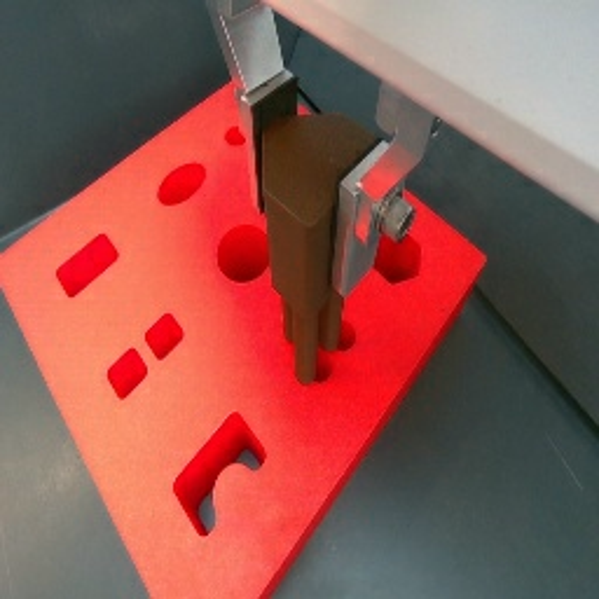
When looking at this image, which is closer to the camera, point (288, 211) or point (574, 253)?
point (288, 211)

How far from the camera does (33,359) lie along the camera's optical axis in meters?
0.263

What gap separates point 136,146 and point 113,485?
248 millimetres

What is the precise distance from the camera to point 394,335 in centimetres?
20.9

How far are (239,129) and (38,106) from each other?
0.159m

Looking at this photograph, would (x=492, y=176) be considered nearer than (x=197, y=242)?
No

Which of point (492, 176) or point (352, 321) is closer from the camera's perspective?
point (352, 321)

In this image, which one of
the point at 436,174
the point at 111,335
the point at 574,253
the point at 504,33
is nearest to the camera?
the point at 504,33

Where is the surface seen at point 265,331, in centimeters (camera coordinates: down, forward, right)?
(1.4, 21.1, -1.6)

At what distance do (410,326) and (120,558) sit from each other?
0.641 ft

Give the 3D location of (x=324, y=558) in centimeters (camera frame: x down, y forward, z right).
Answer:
(11.1, 20.7, 1.8)

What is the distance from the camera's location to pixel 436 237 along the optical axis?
0.780 feet

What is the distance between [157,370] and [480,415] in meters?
0.204

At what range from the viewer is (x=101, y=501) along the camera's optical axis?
0.222 m

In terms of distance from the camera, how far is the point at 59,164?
31.4cm

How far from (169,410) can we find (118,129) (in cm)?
22.7

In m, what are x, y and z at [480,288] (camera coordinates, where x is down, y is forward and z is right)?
(-0.006, 0.271, 0.140)

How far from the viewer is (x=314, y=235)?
11.6 centimetres

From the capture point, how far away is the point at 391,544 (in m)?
0.209

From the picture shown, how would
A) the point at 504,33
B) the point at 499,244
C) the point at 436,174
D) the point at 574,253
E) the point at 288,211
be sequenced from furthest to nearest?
1. the point at 436,174
2. the point at 499,244
3. the point at 574,253
4. the point at 288,211
5. the point at 504,33

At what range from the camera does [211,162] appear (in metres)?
0.270

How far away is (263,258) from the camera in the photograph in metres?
0.260

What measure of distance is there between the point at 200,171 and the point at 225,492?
176 mm
